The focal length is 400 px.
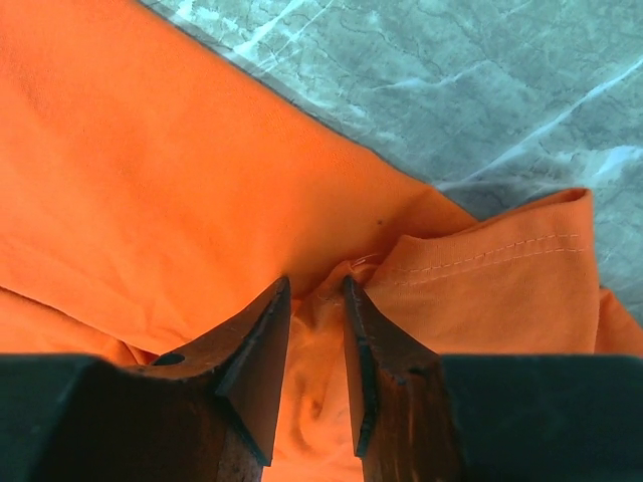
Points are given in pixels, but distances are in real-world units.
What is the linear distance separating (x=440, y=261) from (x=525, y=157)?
0.147ft

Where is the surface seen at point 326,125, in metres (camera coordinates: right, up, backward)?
(-0.001, 0.036, -0.124)

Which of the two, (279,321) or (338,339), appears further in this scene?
(338,339)

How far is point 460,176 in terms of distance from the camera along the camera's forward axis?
0.441 feet

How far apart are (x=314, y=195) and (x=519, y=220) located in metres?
0.070

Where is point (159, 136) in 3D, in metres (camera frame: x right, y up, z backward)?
(-0.052, 0.031, -0.120)

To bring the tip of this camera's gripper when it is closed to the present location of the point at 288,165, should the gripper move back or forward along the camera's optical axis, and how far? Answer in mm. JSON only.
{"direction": "back", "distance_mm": 23}

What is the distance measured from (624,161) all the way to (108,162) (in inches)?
6.69

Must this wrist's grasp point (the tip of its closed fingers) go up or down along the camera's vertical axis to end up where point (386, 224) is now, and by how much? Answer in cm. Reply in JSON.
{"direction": "up", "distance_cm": 2.3}

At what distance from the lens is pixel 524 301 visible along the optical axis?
0.485 feet

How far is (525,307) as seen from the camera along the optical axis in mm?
149

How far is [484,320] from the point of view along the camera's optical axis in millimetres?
152

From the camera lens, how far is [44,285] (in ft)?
0.475

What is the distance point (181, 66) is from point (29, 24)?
1.53 inches

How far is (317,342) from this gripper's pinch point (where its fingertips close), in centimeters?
2.5

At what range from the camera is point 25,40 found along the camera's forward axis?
0.342ft

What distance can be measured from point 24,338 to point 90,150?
0.307 ft

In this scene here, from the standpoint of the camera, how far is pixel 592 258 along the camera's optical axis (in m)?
0.140

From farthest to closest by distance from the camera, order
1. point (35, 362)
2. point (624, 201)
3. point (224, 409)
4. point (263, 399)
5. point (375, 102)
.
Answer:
point (624, 201) → point (375, 102) → point (263, 399) → point (224, 409) → point (35, 362)

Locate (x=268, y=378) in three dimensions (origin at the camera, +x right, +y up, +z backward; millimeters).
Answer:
(-16, -36, -103)

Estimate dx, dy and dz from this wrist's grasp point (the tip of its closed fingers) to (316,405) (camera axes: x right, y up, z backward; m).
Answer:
(0.000, -0.054, -0.021)

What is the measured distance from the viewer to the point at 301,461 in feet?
0.592

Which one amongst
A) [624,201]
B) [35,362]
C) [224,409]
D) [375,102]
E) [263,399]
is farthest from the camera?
[624,201]

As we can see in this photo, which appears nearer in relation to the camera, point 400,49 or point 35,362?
point 35,362

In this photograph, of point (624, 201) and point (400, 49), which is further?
point (624, 201)

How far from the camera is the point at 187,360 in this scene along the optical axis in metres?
0.074
